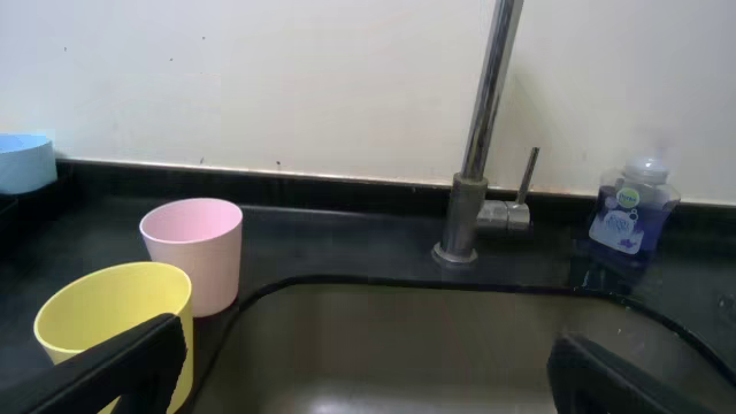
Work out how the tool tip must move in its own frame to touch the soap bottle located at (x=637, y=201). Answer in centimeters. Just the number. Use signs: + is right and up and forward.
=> (30.1, -11.6, 31.4)
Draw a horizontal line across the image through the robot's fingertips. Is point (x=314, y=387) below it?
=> yes
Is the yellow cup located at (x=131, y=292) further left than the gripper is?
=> yes
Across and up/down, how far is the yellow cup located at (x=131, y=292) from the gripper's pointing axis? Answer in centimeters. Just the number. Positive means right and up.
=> (-15.7, -8.7)
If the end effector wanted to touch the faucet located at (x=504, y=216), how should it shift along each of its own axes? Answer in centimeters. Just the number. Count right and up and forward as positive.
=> (14.3, -12.2, 28.9)
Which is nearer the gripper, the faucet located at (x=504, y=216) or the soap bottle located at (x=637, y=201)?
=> faucet
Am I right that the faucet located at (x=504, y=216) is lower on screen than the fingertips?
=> no
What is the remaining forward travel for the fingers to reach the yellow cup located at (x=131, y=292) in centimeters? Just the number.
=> 11.8
